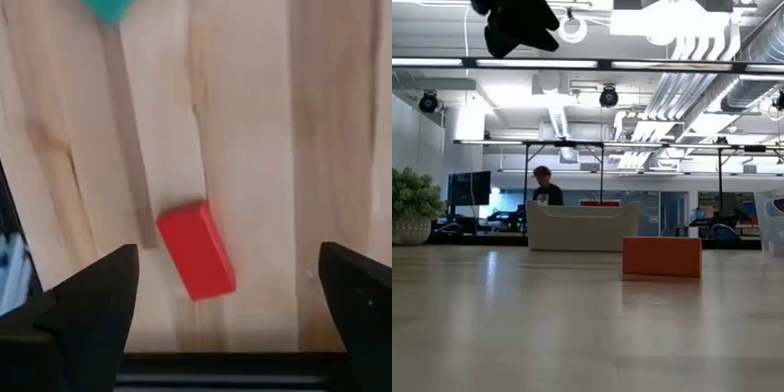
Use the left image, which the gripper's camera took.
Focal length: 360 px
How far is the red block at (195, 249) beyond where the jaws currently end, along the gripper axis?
~9.4 centimeters

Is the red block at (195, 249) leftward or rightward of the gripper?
Left

